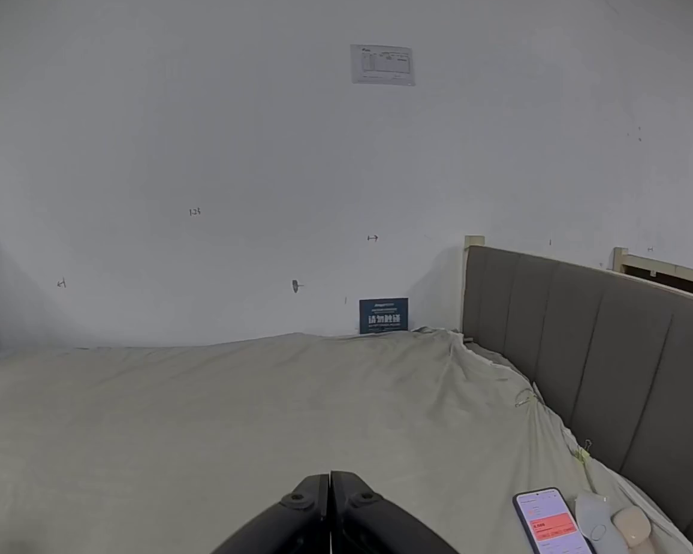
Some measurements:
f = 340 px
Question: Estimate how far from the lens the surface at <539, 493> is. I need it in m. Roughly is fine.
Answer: About 0.37 metres.

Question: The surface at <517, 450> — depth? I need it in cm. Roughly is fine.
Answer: About 47 centimetres.

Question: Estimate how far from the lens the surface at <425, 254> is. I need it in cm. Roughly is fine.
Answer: About 120 centimetres.

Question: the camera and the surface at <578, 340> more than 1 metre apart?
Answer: No.

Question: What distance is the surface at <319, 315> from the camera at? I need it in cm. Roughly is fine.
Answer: About 120 centimetres.

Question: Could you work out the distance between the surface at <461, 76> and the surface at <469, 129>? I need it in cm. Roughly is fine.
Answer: About 21 centimetres.

